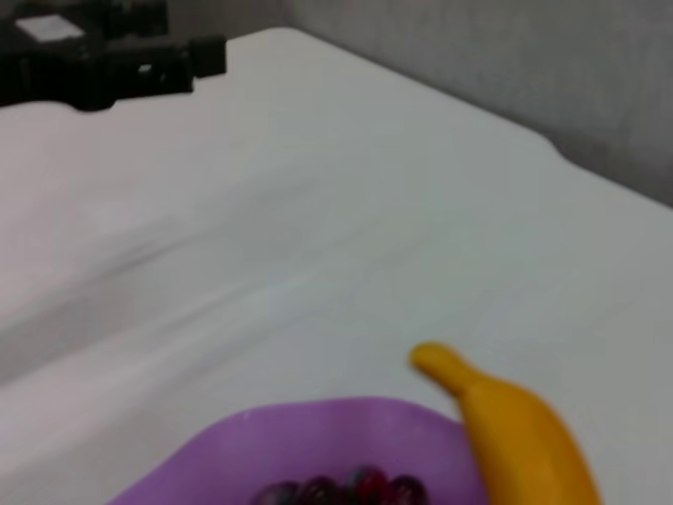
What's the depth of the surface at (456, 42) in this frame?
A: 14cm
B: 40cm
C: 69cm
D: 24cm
C
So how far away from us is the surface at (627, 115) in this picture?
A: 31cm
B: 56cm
B
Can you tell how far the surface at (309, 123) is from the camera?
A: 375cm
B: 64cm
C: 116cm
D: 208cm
B
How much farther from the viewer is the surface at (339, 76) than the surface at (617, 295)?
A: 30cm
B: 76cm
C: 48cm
A
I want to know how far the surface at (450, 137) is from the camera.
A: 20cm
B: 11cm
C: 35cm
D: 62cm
D
